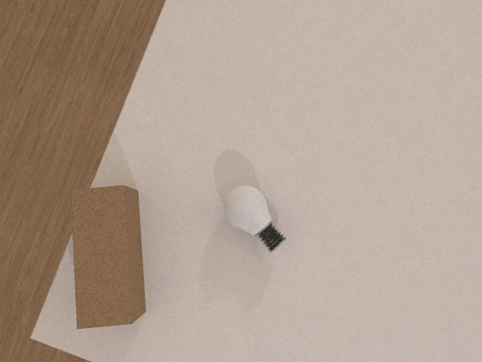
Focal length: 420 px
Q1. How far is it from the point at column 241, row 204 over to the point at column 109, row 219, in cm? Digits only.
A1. 13.7

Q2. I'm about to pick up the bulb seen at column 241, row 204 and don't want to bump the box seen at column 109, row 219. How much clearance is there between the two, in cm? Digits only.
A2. 9.9

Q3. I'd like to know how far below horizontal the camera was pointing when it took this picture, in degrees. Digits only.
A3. 84

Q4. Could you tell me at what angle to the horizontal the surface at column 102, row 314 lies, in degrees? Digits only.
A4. 0

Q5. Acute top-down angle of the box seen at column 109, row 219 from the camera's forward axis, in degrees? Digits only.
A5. 2

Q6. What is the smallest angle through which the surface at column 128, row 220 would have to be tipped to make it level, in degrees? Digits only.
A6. 89

